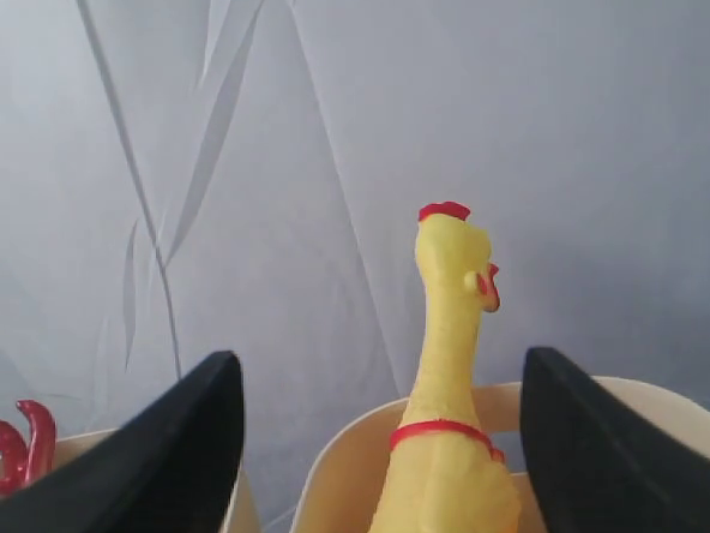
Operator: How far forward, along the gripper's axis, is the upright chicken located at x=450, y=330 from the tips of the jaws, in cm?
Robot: 15.6 cm
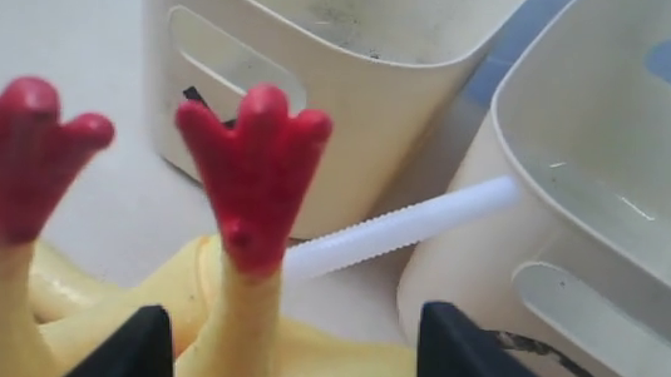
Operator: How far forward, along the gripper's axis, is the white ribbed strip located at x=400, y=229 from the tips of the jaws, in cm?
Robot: 8.8 cm
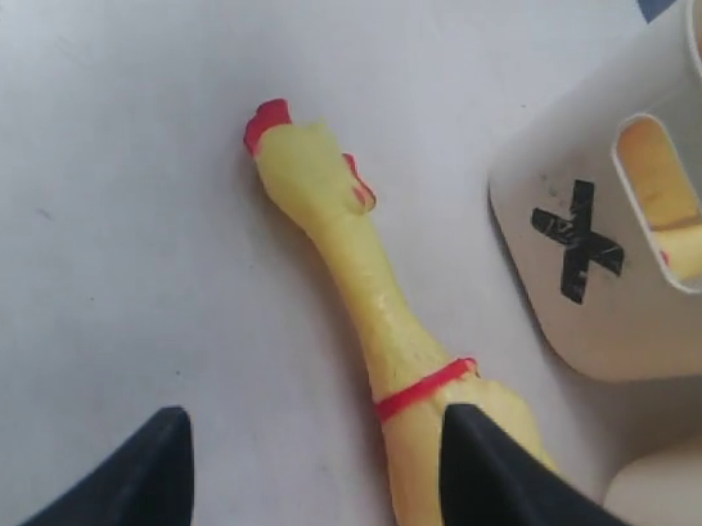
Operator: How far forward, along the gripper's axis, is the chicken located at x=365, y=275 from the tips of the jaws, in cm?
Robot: 16.6 cm
